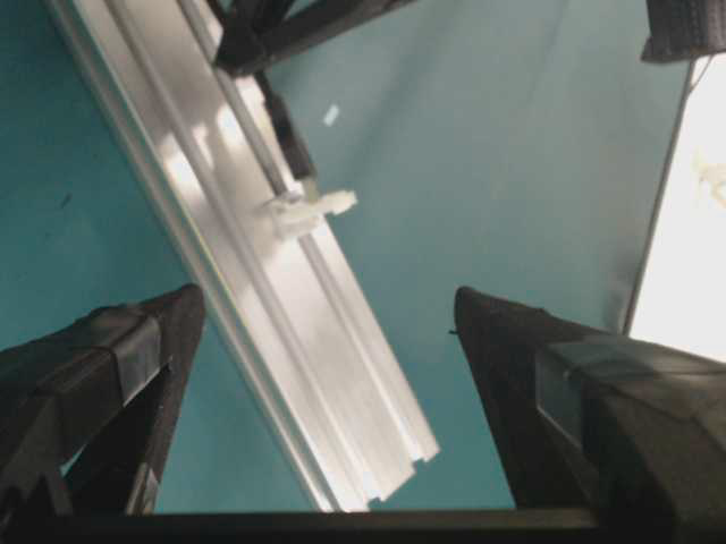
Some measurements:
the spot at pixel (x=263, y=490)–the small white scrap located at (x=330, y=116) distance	18.6 cm
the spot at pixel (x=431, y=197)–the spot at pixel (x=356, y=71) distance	7.9 cm
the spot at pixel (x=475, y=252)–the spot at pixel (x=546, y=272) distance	5.8 cm
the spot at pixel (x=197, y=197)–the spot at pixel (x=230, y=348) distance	6.8 cm
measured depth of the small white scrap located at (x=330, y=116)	37.1 cm
